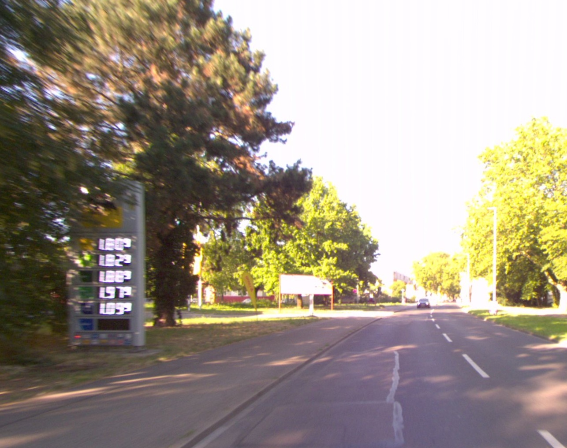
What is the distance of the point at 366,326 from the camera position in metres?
20.8

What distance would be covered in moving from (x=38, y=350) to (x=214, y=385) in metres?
6.56

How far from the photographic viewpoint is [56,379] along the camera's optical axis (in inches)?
329

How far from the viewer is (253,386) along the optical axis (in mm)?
7196

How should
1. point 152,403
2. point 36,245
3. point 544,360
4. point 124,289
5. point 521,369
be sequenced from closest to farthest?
point 152,403, point 521,369, point 544,360, point 36,245, point 124,289

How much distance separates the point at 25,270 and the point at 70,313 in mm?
1646

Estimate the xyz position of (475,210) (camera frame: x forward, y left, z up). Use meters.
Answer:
(38.65, -19.68, 1.75)

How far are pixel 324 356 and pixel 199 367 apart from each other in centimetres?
333

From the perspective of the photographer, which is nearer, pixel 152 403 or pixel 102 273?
pixel 152 403

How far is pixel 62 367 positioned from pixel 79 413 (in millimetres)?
3806

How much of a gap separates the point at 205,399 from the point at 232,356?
433 cm

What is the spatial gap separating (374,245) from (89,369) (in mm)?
42419

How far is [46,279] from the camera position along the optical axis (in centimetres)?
1184

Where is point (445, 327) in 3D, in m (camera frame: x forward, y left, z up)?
(15.78, -6.93, -4.31)

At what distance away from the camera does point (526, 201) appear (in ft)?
98.9

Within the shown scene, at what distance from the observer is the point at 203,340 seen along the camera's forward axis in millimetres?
13371

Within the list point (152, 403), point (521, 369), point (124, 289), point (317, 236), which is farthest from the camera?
point (317, 236)

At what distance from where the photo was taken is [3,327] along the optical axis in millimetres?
9509

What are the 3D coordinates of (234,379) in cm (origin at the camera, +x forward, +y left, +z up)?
(795, 90, -303)

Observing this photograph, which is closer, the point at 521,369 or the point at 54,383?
the point at 521,369

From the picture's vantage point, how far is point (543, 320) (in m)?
16.4

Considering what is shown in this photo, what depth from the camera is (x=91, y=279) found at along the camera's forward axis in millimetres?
11104

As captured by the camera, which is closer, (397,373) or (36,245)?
(397,373)
